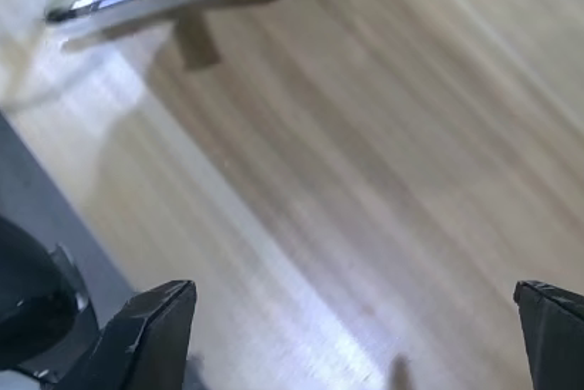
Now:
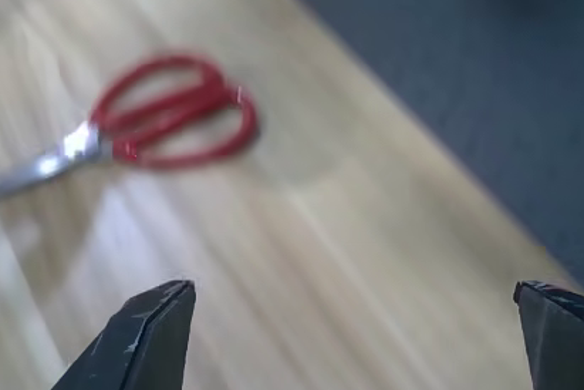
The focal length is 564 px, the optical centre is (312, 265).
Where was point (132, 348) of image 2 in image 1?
on the gripper
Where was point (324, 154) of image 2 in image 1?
out of view
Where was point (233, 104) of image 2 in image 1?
out of view
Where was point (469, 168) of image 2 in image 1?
out of view
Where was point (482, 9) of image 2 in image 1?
out of view
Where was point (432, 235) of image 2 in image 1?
out of view
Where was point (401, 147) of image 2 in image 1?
out of view
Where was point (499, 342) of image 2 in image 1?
[576, 14]
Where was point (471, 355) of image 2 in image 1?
[548, 29]
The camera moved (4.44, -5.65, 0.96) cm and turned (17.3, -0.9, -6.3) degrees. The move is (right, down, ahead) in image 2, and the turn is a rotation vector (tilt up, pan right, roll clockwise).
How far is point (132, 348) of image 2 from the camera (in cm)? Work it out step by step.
Same point in image 1: it moves with the camera, so can't triangulate
Depth by eye ≈ 9.6 cm
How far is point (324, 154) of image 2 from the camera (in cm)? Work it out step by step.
Same point in image 1: out of view, so can't triangulate
Depth by eye ≈ 32.5 cm
